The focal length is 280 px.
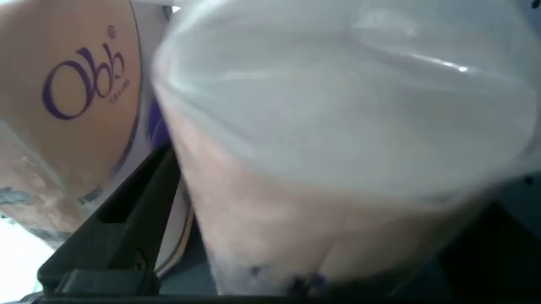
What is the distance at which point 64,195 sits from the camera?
0.394 ft

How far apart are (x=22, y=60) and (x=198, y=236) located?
15.5 cm

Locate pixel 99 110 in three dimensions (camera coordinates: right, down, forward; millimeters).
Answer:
(-73, -19, 121)

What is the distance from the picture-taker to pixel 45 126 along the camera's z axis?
0.103 m

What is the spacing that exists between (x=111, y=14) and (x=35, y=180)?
0.076m

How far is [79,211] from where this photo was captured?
0.128 metres

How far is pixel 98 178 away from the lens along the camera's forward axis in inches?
5.11

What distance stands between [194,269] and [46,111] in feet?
0.462

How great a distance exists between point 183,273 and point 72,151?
12.1 cm

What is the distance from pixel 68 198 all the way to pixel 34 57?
2.42 inches

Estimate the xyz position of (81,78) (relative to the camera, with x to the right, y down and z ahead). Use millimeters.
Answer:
(-73, -30, 109)

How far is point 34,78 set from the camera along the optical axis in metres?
0.093

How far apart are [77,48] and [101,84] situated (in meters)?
0.017

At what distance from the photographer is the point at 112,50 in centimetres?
12.0

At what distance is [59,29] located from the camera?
0.096 metres

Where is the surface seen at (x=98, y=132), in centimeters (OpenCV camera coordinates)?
(-7.5, -1.0, 12.3)

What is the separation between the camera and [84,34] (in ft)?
0.348

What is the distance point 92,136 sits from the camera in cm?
12.1
